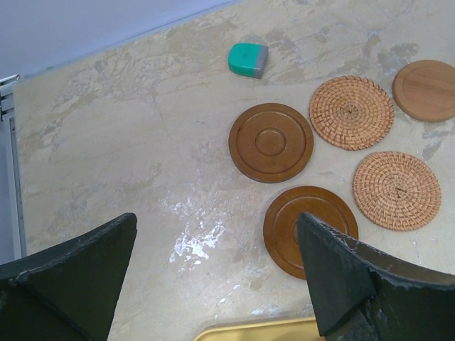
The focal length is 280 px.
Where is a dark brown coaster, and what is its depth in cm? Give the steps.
Location: (271, 136)
Edges: (229, 142), (313, 142)
Apparent size = 313 - 229 = 84 px
Real size ≈ 10.9 cm
Distance = focal length · real size / apparent size = 280 · 10.9 / 84 = 36.3 cm
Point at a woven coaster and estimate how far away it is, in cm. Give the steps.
Location: (351, 110)
Edges: (309, 112), (393, 112)
Apparent size = 393 - 309 = 84 px
Real size ≈ 10.7 cm
Distance = focal length · real size / apparent size = 280 · 10.7 / 84 = 35.7 cm
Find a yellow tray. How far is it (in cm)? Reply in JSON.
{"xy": [299, 329], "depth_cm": 30.1}
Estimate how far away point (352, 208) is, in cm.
33.4
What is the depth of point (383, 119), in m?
0.355
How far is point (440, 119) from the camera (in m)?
0.346
